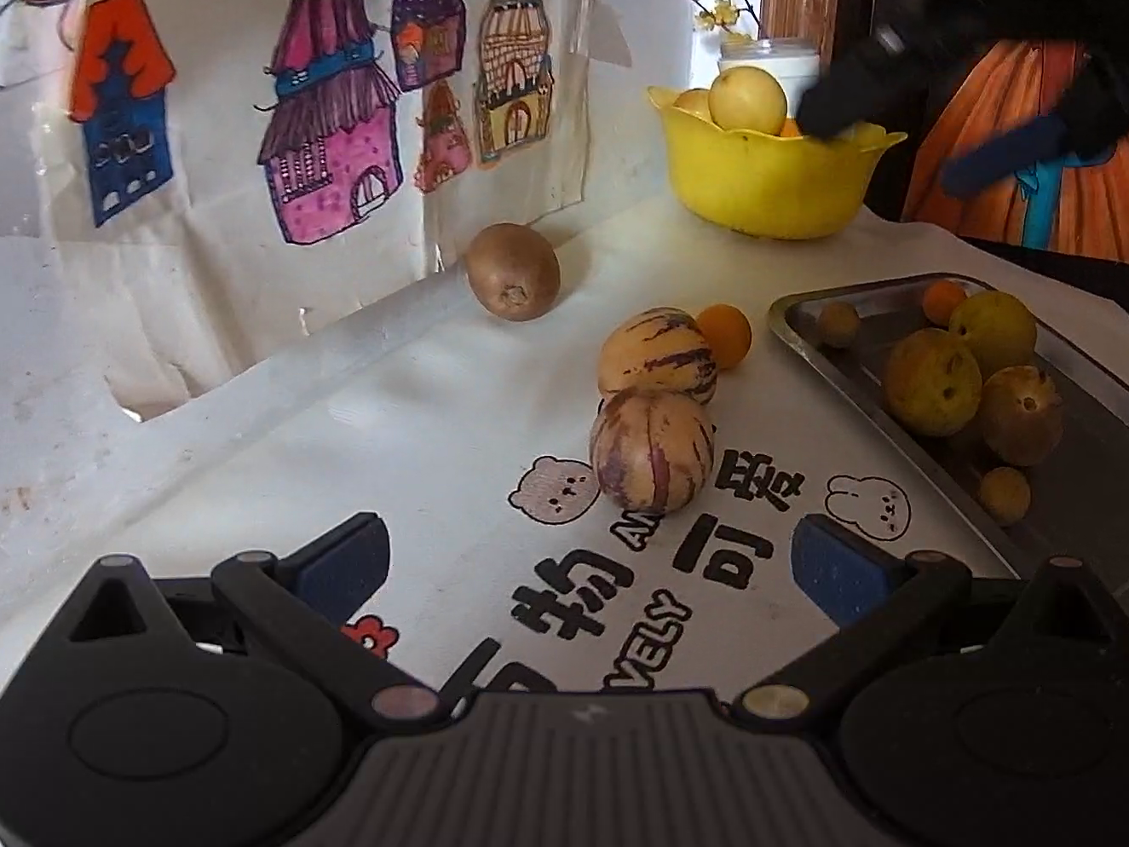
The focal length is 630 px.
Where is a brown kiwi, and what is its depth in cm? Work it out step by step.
Pixel: (513, 270)
Opposite edges: (496, 223), (531, 320)
Size in the image = sqrt((531 - 496)^2 + (320 - 223)^2) = 103 px
Actual size ≈ 5.8 cm
Distance = focal length * actual size / size in the image = 630 * 5.8 / 103 = 35.5 cm
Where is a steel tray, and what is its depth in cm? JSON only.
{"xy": [1097, 458], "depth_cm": 26.2}
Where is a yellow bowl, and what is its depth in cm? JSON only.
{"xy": [764, 185], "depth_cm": 43.9}
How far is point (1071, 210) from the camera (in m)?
0.794
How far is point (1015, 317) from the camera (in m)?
0.295
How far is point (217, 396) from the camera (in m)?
0.238
